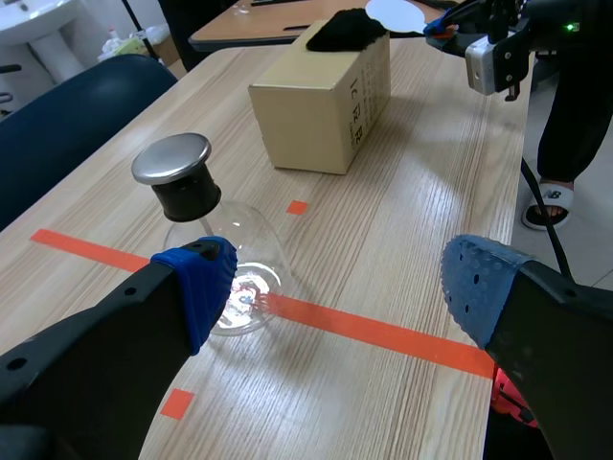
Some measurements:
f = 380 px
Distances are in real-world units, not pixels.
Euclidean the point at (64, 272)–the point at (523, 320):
454 mm
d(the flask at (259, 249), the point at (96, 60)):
2581 mm
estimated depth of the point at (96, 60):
2260 mm
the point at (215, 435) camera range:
262 mm
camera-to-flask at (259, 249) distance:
282 mm
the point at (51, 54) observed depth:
1949 mm
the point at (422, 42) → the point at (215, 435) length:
608 mm
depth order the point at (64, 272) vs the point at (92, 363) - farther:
the point at (64, 272)
